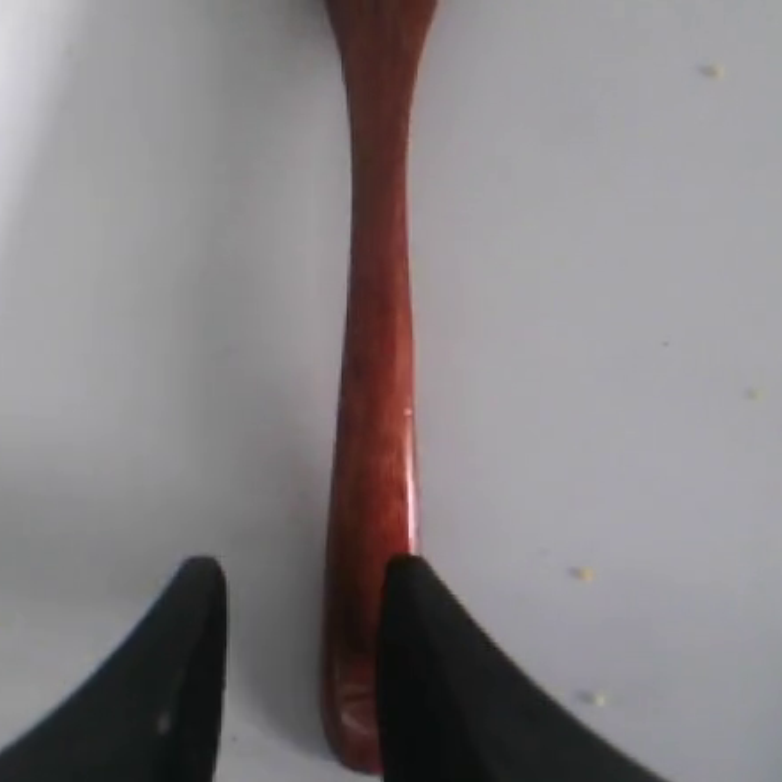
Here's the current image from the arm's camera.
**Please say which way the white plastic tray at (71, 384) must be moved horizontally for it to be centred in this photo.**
right

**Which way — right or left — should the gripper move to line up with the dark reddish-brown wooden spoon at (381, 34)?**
right

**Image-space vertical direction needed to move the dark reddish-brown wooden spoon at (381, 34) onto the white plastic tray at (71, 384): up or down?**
down

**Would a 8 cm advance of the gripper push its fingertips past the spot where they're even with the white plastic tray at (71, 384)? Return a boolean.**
true

